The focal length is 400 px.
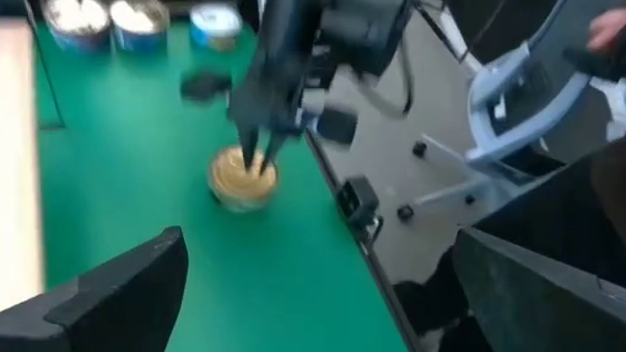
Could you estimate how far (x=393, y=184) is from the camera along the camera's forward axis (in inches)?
67.08

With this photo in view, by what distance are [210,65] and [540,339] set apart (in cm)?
61.1

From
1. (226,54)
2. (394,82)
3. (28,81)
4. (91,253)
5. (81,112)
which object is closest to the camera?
(28,81)

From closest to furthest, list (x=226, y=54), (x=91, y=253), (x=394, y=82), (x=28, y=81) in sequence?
(x=28, y=81)
(x=91, y=253)
(x=226, y=54)
(x=394, y=82)

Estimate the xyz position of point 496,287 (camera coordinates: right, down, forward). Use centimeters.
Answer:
(4.1, 2.5, 9.1)

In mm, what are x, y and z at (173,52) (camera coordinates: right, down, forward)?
(-219, -195, 610)

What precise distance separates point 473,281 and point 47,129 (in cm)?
52.4

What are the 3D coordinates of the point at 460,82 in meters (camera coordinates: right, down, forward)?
(0.843, -0.535, 2.328)

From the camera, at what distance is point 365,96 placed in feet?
6.557

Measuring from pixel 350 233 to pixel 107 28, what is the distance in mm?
463

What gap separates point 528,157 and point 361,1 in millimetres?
1135

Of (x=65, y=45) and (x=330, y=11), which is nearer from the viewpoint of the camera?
(x=330, y=11)

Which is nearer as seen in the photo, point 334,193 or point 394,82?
point 334,193

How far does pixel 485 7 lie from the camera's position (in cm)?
234.5

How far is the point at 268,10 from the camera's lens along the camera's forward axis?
35.5cm

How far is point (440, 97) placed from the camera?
7.122 ft

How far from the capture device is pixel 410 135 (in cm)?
192.1

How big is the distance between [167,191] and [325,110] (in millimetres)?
216

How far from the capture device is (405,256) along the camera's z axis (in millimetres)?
1509

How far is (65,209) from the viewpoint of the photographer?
416mm

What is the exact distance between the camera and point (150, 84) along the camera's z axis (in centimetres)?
55.9

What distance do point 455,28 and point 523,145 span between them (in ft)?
5.273

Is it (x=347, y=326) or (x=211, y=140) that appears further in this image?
(x=211, y=140)
